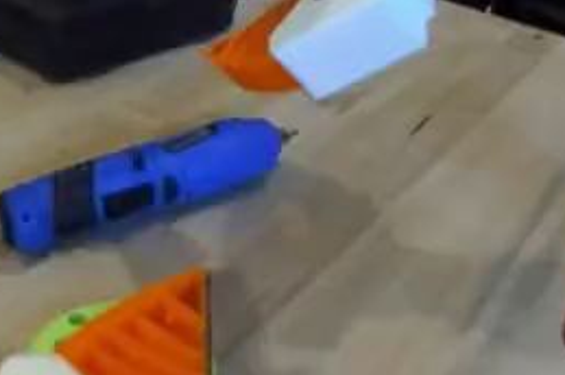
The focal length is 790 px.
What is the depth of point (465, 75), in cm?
76.4
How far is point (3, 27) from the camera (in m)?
0.65
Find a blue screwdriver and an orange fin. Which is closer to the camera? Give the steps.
Blue screwdriver: pixel (160, 175), depth ≈ 48.2 cm
Orange fin: pixel (238, 53), depth ≈ 33.4 cm
Comparison: 33.4 < 48.2
Closer to the camera: orange fin
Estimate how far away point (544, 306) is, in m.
0.48
